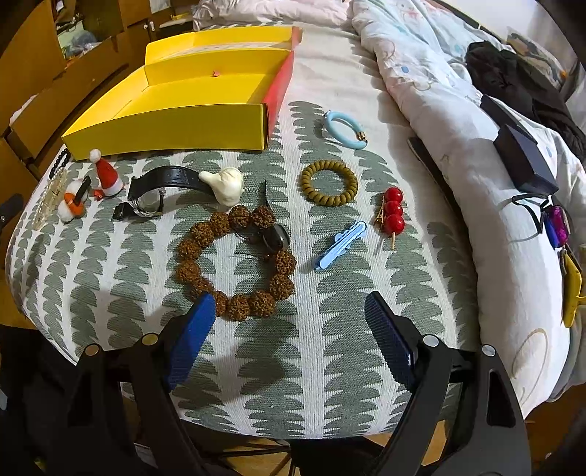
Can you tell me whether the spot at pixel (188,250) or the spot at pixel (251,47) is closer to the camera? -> the spot at pixel (188,250)
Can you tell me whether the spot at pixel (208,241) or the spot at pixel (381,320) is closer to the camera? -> the spot at pixel (381,320)
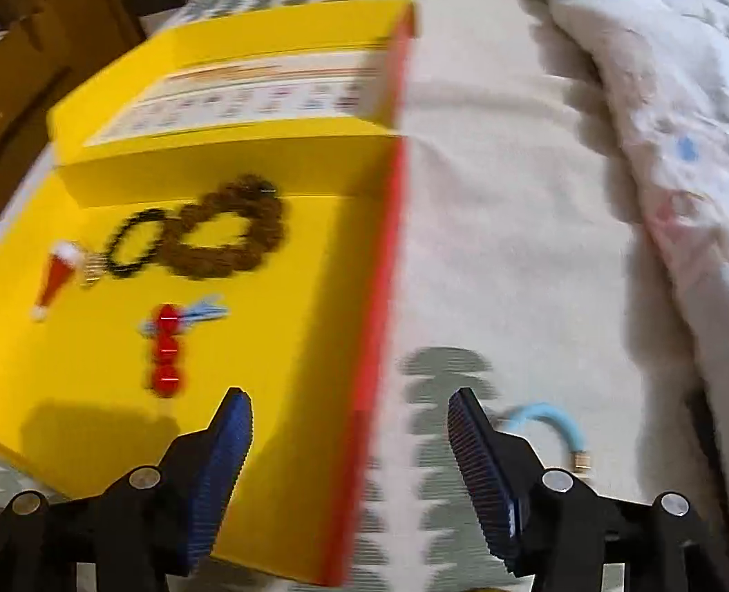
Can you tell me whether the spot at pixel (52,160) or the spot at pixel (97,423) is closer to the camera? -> the spot at pixel (97,423)
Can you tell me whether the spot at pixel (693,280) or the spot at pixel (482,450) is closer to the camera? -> the spot at pixel (482,450)
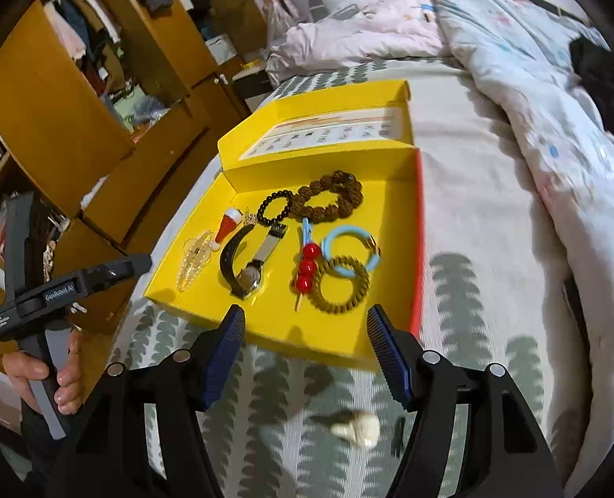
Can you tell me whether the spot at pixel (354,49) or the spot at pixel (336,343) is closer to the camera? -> the spot at pixel (336,343)
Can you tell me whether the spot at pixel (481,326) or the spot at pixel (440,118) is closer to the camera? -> the spot at pixel (481,326)
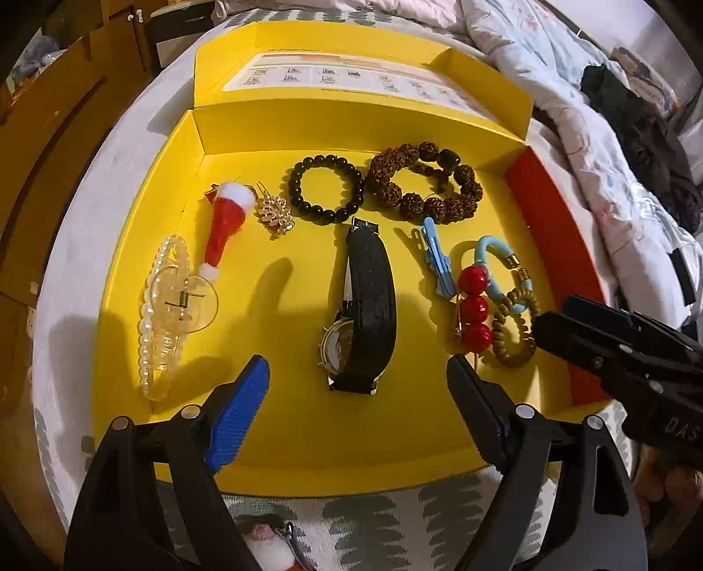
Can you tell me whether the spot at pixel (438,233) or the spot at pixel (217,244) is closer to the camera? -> the spot at pixel (217,244)
